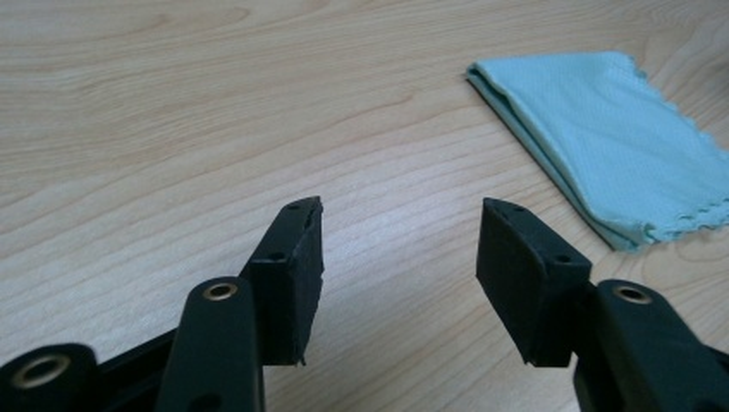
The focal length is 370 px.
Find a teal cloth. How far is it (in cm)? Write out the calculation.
Location: (637, 167)
Edges: (528, 57), (699, 227)
Size in pixels = sqrt((699 - 528)^2 + (227 - 57)^2) = 241 px
Real size ≈ 12.2 cm
Distance from the camera = focal length * real size / size in pixels = 370 * 12.2 / 241 = 18.7 cm
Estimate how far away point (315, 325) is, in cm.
11.5
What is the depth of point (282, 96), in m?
0.172
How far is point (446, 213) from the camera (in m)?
0.151
